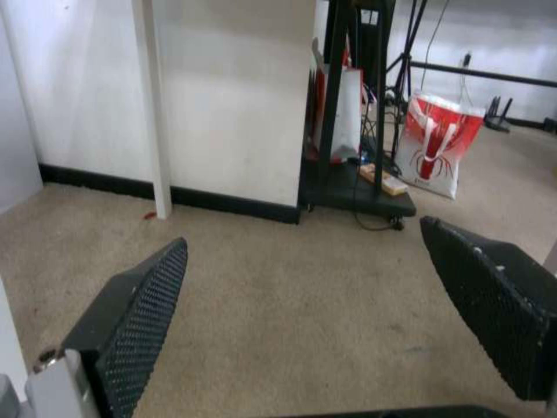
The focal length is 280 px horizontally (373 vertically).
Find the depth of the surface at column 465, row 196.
~51.1 inches
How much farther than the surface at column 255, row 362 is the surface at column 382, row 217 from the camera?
~19.0 inches
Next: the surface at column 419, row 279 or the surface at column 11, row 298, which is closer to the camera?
the surface at column 11, row 298
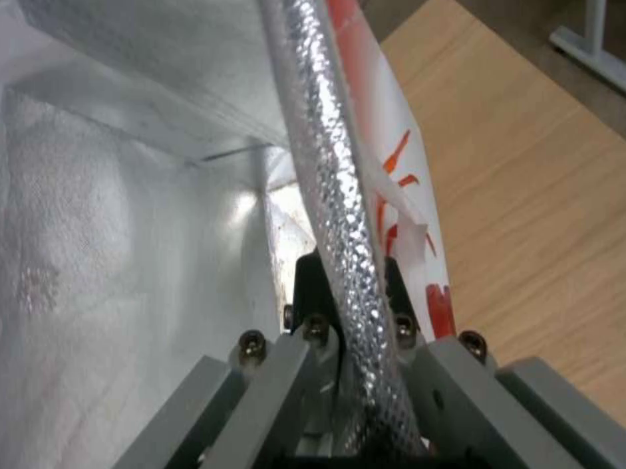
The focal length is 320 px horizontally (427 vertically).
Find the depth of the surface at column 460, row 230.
~14.8 inches
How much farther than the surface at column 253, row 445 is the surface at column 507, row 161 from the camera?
~12.3 inches
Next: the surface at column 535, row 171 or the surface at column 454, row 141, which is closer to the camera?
the surface at column 535, row 171
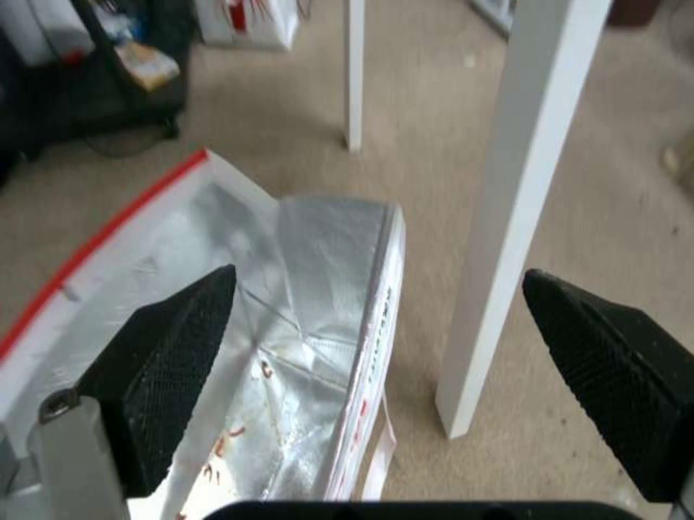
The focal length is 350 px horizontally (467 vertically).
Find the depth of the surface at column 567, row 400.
~18.2 inches
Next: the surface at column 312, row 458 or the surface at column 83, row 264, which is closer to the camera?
the surface at column 83, row 264
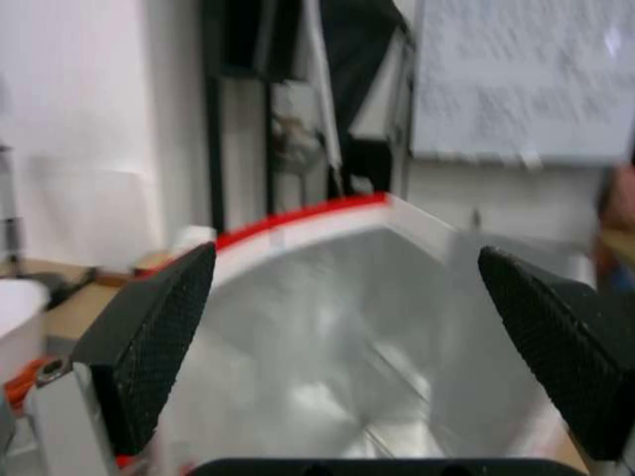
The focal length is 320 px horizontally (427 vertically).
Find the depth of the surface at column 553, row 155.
~87.5 inches
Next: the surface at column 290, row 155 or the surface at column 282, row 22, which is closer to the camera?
the surface at column 282, row 22
